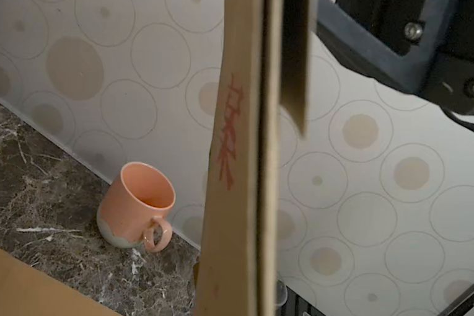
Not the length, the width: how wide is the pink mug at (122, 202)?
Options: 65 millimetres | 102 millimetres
102 millimetres
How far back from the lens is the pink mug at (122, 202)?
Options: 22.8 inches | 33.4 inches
22.8 inches
